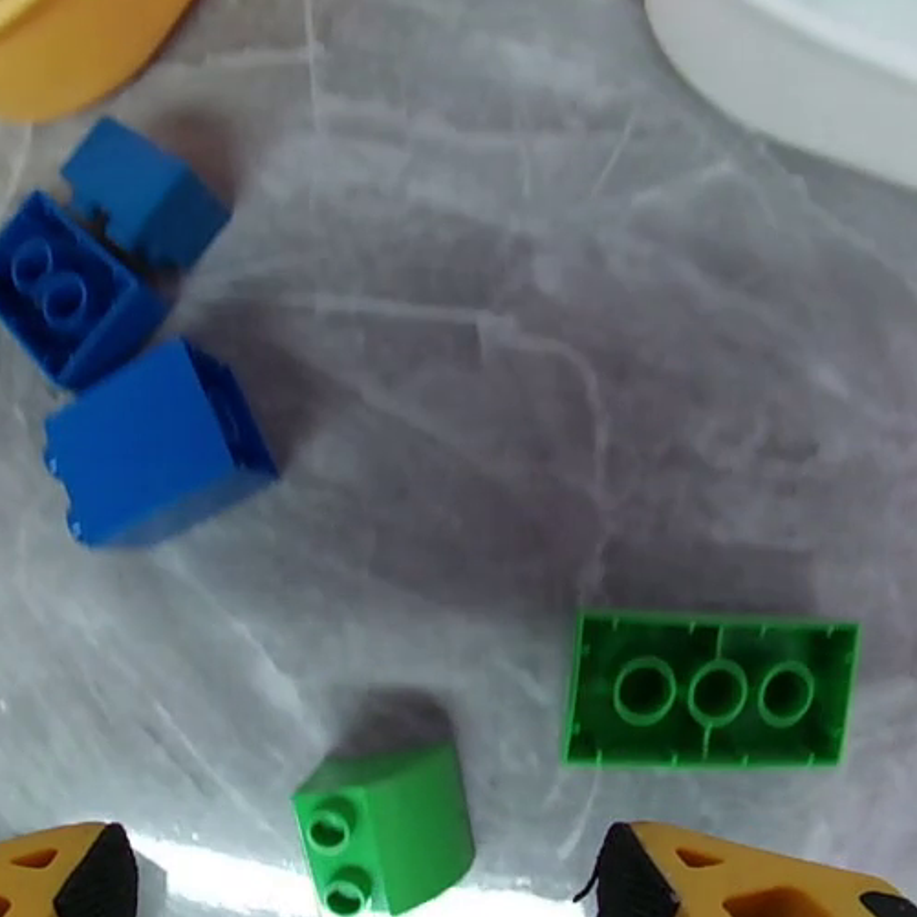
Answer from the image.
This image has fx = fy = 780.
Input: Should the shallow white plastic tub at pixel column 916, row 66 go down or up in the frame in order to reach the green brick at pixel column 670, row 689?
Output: down
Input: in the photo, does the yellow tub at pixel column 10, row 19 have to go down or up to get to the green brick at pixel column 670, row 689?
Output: down
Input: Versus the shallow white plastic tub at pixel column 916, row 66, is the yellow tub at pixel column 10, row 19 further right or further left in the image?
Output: left
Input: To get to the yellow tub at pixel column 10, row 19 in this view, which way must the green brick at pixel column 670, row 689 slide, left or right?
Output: left
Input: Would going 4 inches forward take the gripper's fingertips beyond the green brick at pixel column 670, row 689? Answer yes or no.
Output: Yes
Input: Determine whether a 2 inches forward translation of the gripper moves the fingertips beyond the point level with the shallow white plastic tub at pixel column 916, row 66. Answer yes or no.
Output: No
